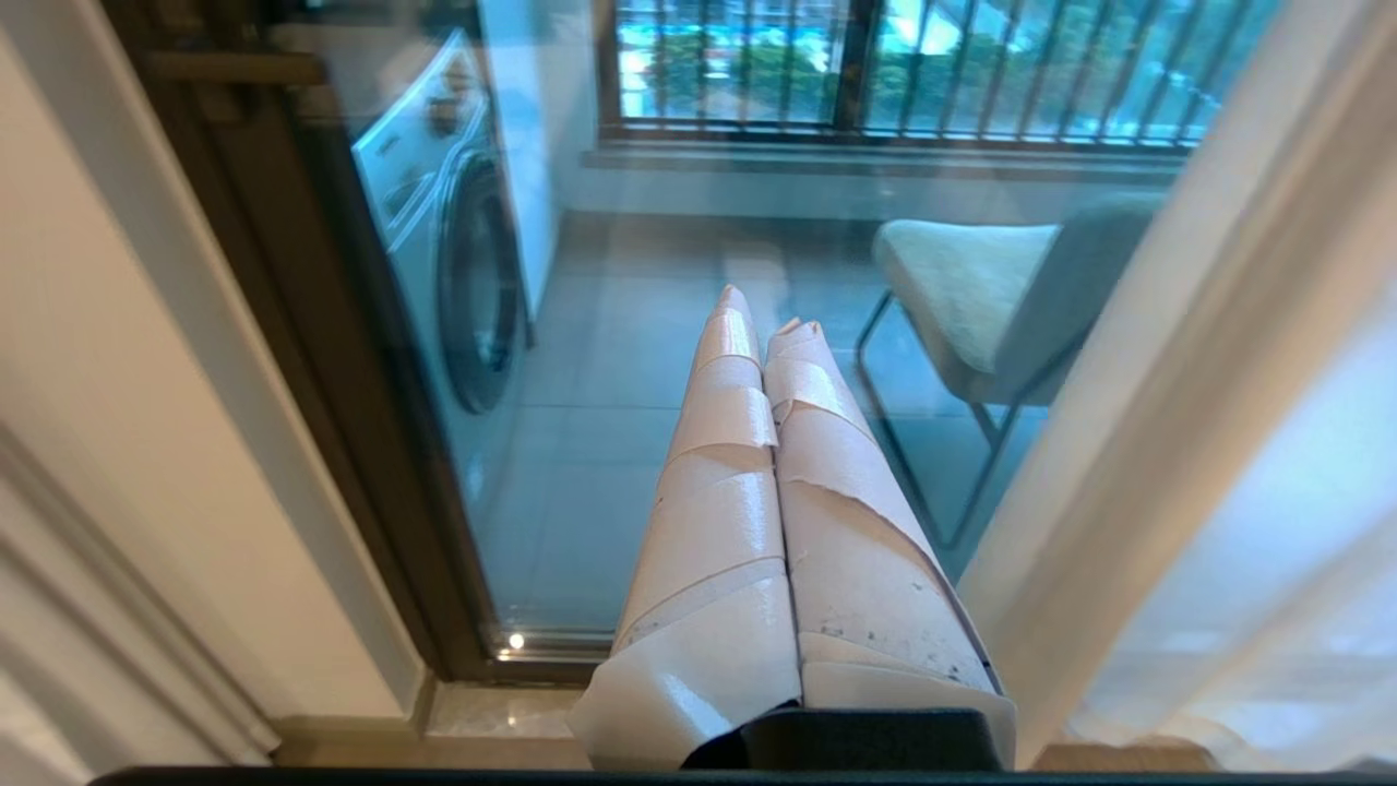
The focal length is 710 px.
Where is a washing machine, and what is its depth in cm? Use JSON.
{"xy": [424, 151], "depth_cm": 59.1}
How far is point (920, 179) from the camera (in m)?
0.605
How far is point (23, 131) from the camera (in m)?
0.438
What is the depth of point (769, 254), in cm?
66.3
